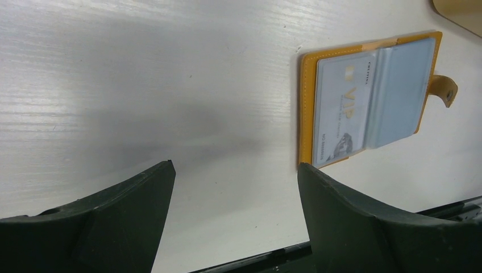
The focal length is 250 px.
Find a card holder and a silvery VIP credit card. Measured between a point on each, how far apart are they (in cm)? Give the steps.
Card holder: pixel (369, 82), depth ≈ 20.4 cm
Silvery VIP credit card: pixel (345, 72), depth ≈ 19.0 cm
Offset across the image ≈ 2.6 cm
Depth offset = 20.4 − 19.0 = 1.4 cm
Total distance = √(offset across the image² + depth offset²) = √(2.6² + 1.4²) = 3.0 cm
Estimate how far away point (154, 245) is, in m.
0.12
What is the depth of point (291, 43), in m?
0.17
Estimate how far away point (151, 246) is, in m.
0.11
